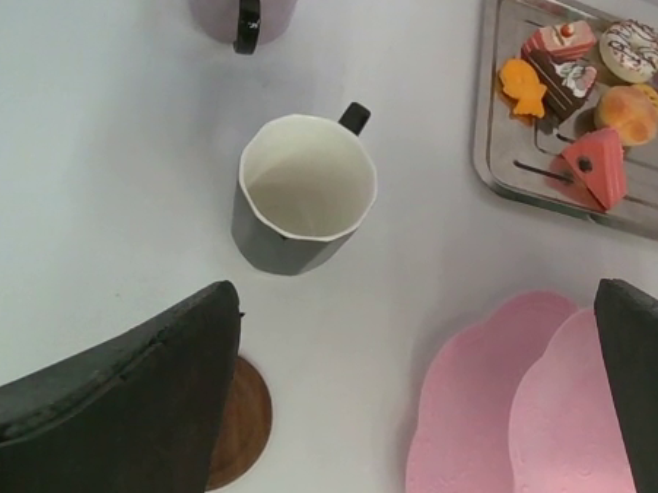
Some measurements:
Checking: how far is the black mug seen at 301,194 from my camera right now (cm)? About 46.8 centimeters.
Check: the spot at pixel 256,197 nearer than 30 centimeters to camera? No.
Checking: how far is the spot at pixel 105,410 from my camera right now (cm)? About 9.3 centimeters.
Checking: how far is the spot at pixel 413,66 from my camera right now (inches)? About 22.3 inches.
